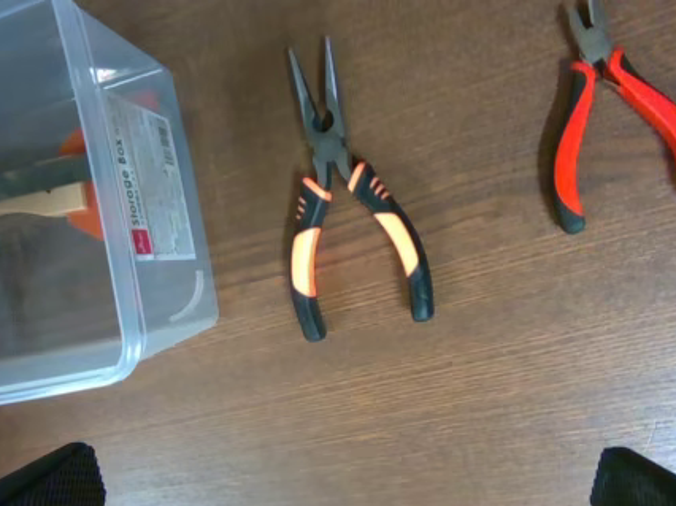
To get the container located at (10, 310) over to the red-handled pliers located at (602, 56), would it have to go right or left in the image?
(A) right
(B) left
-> (A) right
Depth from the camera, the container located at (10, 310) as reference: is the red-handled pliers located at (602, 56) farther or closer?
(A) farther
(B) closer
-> (B) closer
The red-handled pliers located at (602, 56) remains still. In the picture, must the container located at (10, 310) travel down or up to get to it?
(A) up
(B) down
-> (A) up
